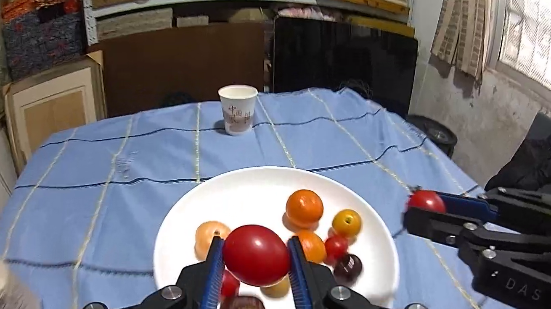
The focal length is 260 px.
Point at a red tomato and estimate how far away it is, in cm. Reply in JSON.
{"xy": [257, 255], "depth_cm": 10.4}
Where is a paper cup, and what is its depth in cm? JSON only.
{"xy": [238, 110], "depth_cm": 46.0}
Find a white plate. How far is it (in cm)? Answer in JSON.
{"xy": [183, 223], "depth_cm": 28.1}
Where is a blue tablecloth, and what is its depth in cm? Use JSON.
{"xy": [99, 173], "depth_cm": 39.1}
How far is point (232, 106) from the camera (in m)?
0.455
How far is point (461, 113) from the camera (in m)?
1.169
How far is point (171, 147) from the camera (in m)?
0.458
